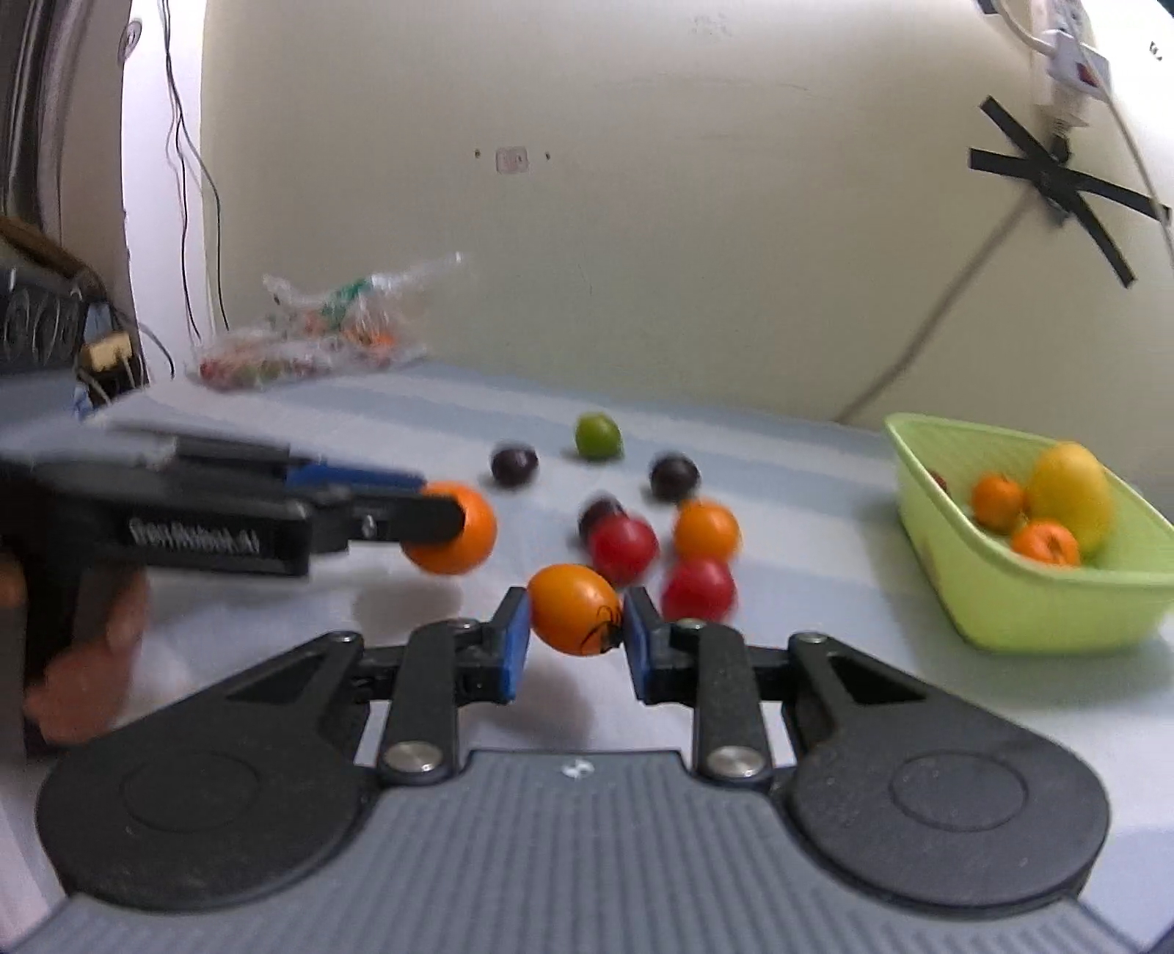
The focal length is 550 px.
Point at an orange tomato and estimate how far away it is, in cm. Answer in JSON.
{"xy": [574, 610], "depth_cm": 13.6}
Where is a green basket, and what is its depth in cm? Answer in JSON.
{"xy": [1028, 610], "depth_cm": 15.0}
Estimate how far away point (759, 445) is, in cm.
37.9
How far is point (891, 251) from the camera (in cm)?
36.4
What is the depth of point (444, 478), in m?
0.328
